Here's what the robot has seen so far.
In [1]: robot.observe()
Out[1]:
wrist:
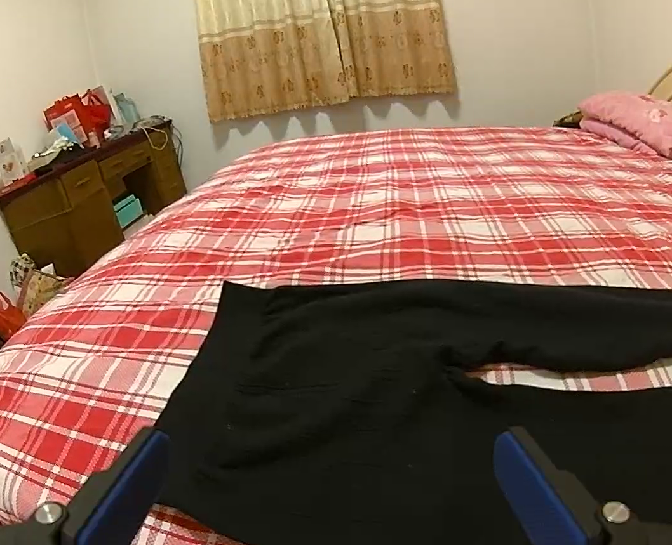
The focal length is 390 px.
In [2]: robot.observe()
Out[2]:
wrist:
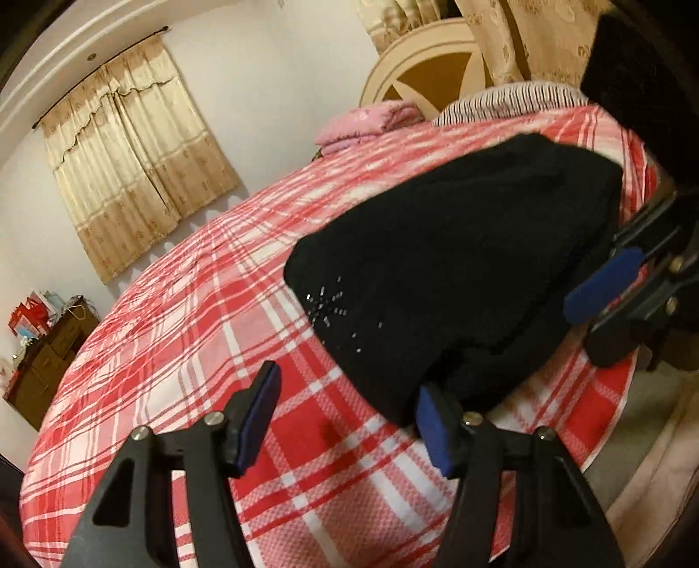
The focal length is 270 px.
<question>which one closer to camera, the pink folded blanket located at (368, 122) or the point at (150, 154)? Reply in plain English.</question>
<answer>Of the pink folded blanket located at (368, 122) and the point at (150, 154), the camera is closer to the pink folded blanket located at (368, 122).</answer>
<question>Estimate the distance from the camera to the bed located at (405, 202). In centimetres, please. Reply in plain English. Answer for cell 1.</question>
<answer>The bed located at (405, 202) is at a depth of 69.1 cm.</answer>
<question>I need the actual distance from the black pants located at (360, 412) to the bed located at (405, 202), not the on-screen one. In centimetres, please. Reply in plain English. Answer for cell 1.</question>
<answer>As the crow flies, the black pants located at (360, 412) to the bed located at (405, 202) is 48.5 cm.</answer>
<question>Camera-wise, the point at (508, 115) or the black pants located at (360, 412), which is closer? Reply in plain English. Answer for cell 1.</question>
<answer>Between the point at (508, 115) and the black pants located at (360, 412), the one more in the foreground is the black pants located at (360, 412).</answer>
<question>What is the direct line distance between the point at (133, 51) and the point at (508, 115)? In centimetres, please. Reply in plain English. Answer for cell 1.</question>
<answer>Measured in 3D, the distance from the point at (133, 51) to the point at (508, 115) is 253.2 cm.</answer>
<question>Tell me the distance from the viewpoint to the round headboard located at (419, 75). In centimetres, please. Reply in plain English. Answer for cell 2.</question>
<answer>Relative to the camera, the round headboard located at (419, 75) sits at a depth of 105.0 cm.</answer>
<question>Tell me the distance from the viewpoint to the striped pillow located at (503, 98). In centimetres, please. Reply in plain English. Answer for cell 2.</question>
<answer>From where the picture was taken, the striped pillow located at (503, 98) is about 58.2 cm away.</answer>
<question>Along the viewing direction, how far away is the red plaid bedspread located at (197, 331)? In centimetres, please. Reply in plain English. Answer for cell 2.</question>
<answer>The camera's distance to the red plaid bedspread located at (197, 331) comes out to 24.6 cm.</answer>
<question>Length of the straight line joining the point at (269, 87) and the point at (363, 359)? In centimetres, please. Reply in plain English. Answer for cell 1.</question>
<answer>Between the point at (269, 87) and the point at (363, 359), the distance is 226.6 cm.</answer>
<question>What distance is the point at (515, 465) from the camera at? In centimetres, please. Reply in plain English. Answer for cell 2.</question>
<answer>The camera sees the point at (515, 465) at a depth of 5.8 cm.</answer>
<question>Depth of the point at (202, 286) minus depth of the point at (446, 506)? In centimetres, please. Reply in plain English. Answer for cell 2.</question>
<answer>The front-to-back separation from the point at (446, 506) back to the point at (202, 286) is 27.3 cm.</answer>
